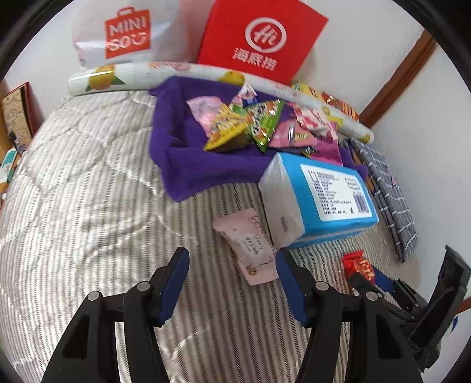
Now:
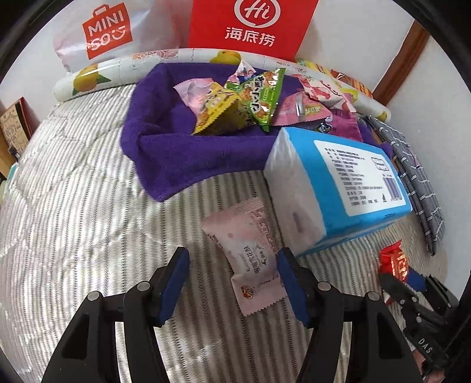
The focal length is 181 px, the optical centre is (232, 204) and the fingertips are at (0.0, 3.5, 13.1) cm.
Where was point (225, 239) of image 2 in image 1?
[230, 232]
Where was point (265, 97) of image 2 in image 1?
[265, 123]
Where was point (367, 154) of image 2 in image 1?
[342, 176]
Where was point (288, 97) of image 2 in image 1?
[282, 123]
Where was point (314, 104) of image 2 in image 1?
[303, 131]
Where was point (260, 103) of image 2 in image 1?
[260, 128]
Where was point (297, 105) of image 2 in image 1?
[289, 131]
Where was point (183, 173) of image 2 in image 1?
[198, 180]
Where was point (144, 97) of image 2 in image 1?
[167, 111]
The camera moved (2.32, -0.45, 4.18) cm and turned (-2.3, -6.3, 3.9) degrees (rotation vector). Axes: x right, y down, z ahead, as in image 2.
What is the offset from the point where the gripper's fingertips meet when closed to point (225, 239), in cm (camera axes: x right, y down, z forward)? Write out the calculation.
Same point in image 1: (230, 232)
Lens distortion: small
Without the rotation = (230, 232) rotated by (2.3, 6.3, -3.9) degrees = (252, 224)
Shift in x = 252 - 225 = 27 px
Pixels from centre = 252 - 232 = 20 px
Depth = (focal length · move right - pixels from centre · move ahead) / shift = (181 · 2.32 - 20 · 4.18) / 27 = (419.92 - 83.6) / 27 = 336.32 / 27 = 12.5 cm
Right of the camera = (x - centre x) · depth / focal length = (225 - 232) · 12.5 / 181 = -0.5 cm
Down from the camera = (y - centre y) · depth / focal length = (239 - 204) · 12.5 / 181 = 2.4 cm
From the fingertips = (right, down, depth) - fingertips = (-0.5, 2.4, 12.5) - (0.0, 3.5, 13.1) = (-0.5, -1.1, -0.6) cm
Between the fingers? maybe
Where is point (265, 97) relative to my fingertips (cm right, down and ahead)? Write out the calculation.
Same point in image 1: (265, 123)
Lens distortion: too large to triangulate
Depth ≈ 16.5 cm
Right of the camera ≈ 3.6 cm
Down from the camera ≈ -11.3 cm
From the fingertips = (right, down, depth) - fingertips = (3.6, -11.3, 16.5) - (0.0, 3.5, 13.1) = (3.6, -14.8, 3.4) cm
Between the fingers? no
